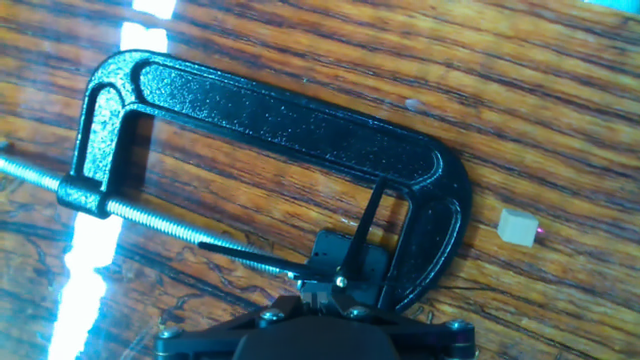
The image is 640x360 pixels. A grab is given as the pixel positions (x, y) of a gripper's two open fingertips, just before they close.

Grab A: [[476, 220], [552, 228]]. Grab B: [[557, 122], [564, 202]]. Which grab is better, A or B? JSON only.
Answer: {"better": "A", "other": "misses"}

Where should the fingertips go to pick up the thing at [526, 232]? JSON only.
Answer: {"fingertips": [[484, 218], [545, 230]]}

